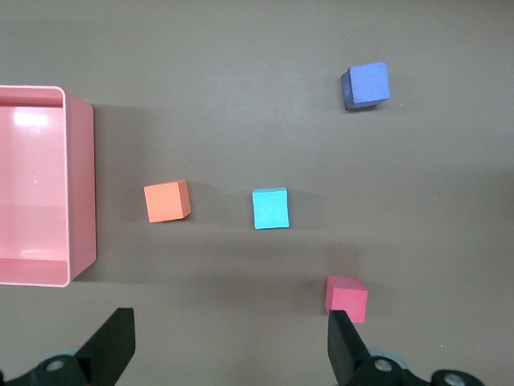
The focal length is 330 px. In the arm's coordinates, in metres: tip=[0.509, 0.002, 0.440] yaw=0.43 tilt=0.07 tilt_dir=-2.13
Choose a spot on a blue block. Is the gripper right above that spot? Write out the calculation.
Blue block: at (270, 210)
Spot straight below the gripper: (260, 201)
Offset right in the picture ≈ 0.017 m
Offset up in the picture ≈ -0.016 m
Picture right, in the arm's axes = (cos(yaw), sin(yaw)) = (cos(0.43), sin(0.43)) = (0.909, 0.417)
Picture up, in the arm's axes = (-sin(yaw), cos(yaw)) = (-0.417, 0.909)
Move = offset right · picture right + offset up · picture up = 0.017 · (0.909, 0.417) + (-0.016) · (-0.417, 0.909) = (0.022, -0.007) m
Target = tip + move = (0.509, 0.002) + (0.022, -0.007) = (0.531, -0.005) m
Length of the move = √(0.022² + (-0.007)²) = 0.023 m
Lined up (within 0.02 m)? 0.023 ≥ 0.02, so no
